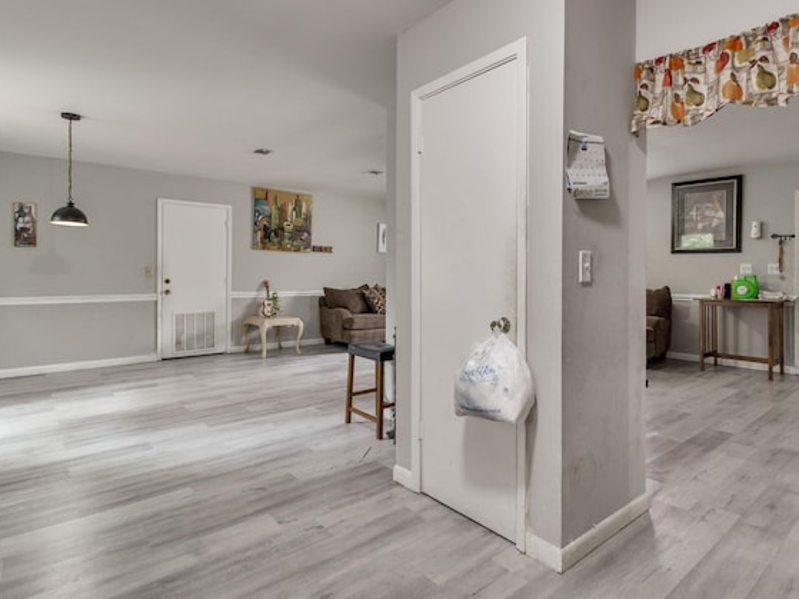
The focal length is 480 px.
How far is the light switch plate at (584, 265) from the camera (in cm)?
185.8
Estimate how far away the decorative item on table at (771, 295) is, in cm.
521.5
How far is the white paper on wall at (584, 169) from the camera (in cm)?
180.4
